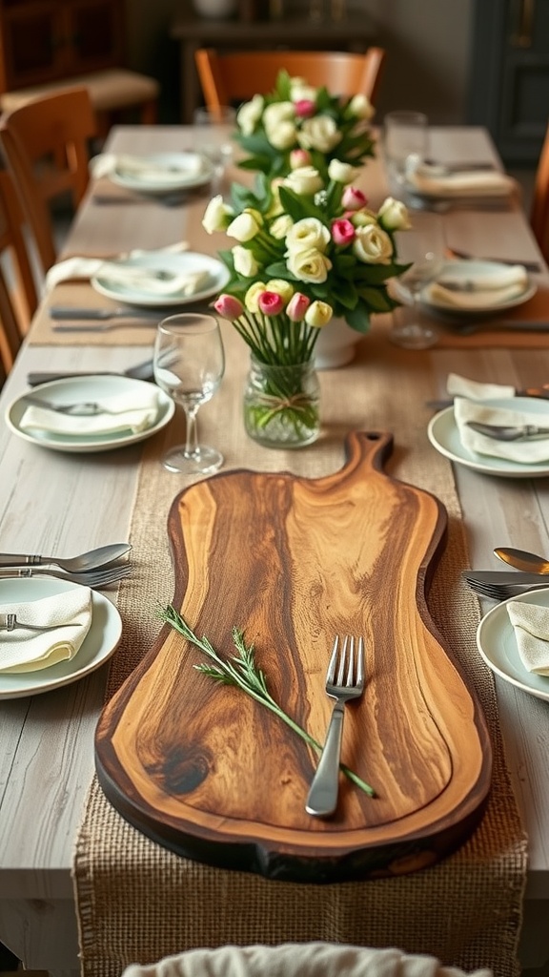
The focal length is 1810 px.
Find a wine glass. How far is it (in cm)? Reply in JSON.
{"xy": [191, 381], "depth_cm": 207.8}
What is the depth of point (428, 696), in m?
1.735
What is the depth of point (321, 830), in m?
1.593
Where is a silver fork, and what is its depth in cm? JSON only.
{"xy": [335, 734], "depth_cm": 166.8}
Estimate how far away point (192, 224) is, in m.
2.938
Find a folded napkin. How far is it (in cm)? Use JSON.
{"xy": [132, 273], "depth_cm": 261.3}
